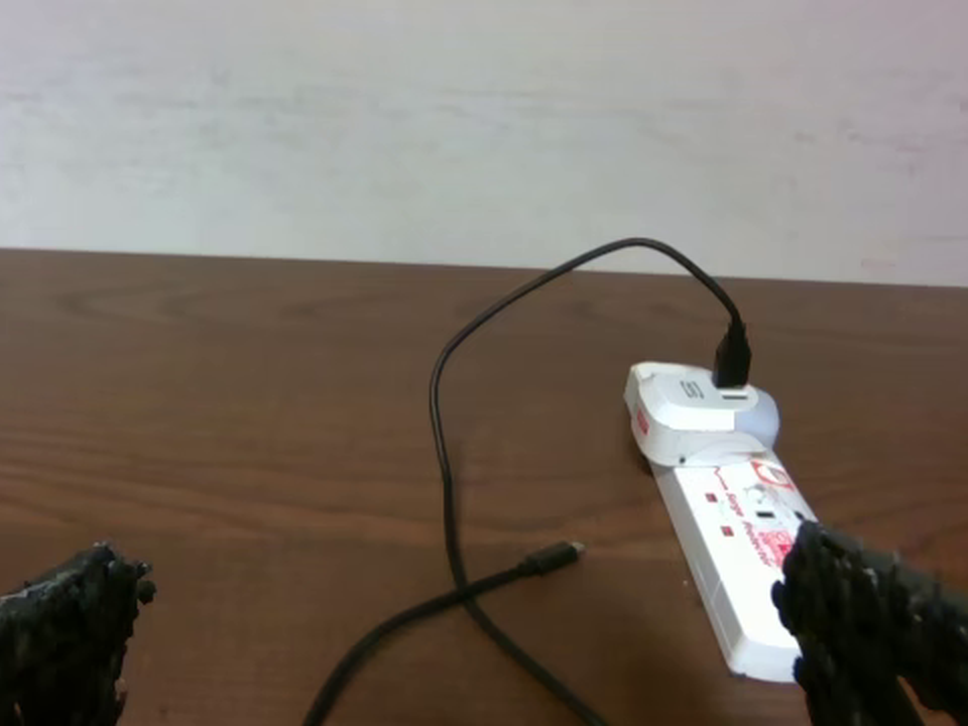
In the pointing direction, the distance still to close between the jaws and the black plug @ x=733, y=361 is 235 mm.
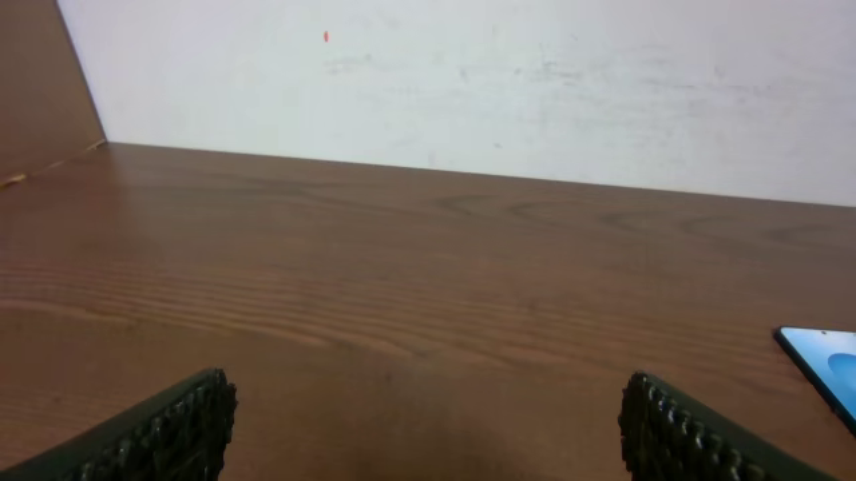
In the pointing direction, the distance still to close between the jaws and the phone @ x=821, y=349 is 197 mm.
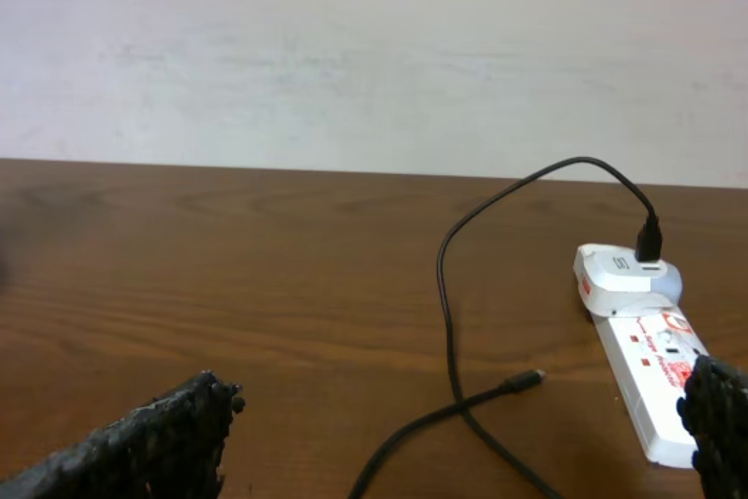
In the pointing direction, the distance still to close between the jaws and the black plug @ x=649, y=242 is 235 mm.
